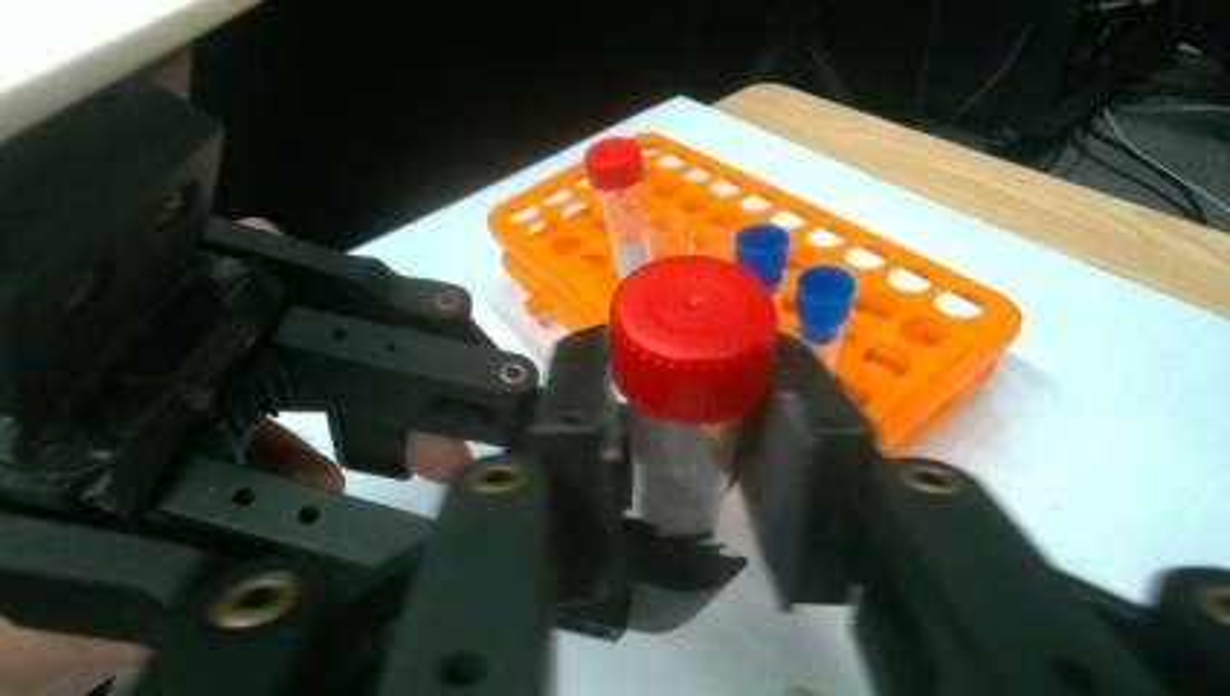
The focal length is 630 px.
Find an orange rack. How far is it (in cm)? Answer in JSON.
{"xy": [932, 326], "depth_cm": 24.6}
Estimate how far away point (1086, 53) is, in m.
1.351
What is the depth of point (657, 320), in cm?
7.9
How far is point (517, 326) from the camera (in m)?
0.356
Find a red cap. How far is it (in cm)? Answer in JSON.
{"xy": [694, 314], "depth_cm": 7.9}
